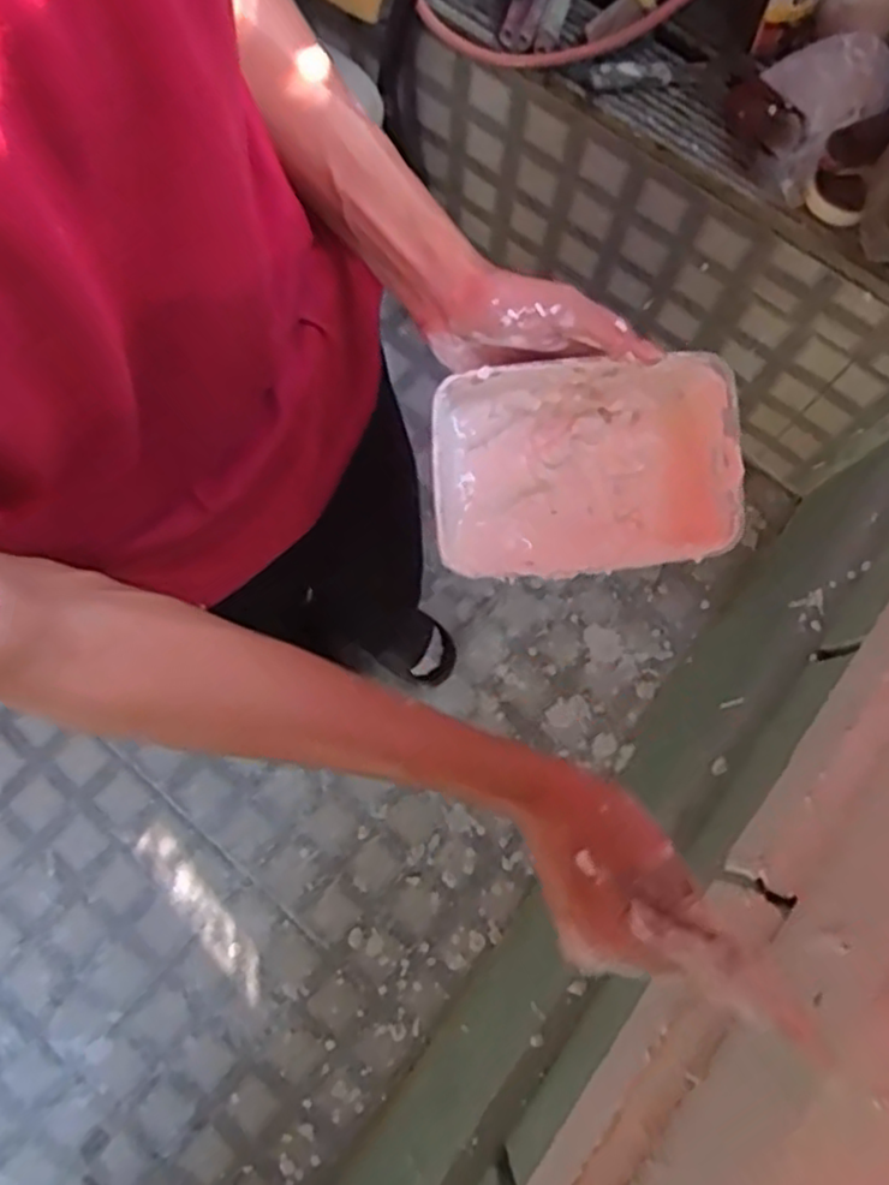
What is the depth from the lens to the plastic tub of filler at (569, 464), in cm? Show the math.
Opposite edges: (432, 464), (743, 464)
True size across the line of sight ≈ 18.0 cm
Size in pixels = 743 − 432 = 311 px
Focal length ≈ 820 px
Depth = focal length × true size / size in pixels = 820 × 18.0 / 311 = 47.5 cm
